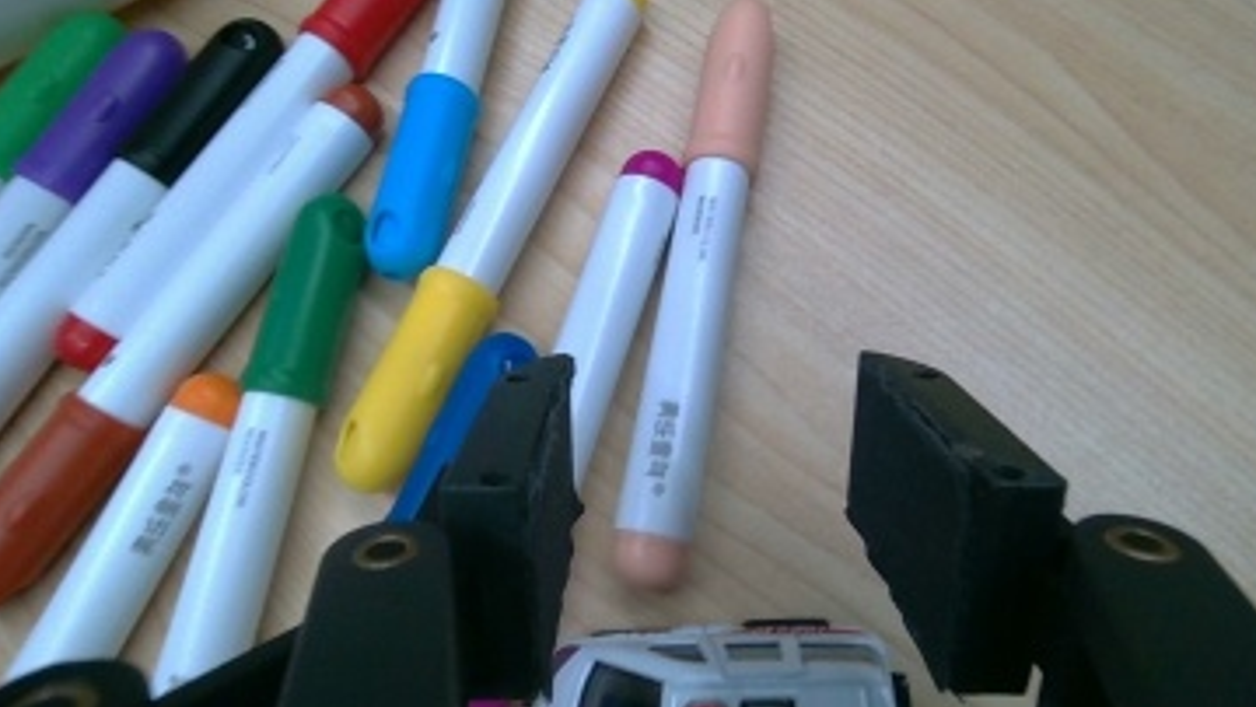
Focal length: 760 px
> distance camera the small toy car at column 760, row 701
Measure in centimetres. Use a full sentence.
The estimated depth of the small toy car at column 760, row 701 from the camera is 10.9 cm.
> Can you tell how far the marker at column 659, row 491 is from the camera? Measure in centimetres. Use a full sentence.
From the lens, the marker at column 659, row 491 is about 14.2 cm away.
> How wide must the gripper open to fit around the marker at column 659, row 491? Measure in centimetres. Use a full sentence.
Width-wise, the marker at column 659, row 491 comes in at 1.3 cm.
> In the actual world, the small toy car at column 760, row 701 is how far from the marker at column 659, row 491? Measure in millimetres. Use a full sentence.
The direct distance between the small toy car at column 760, row 701 and the marker at column 659, row 491 works out to 43 mm.
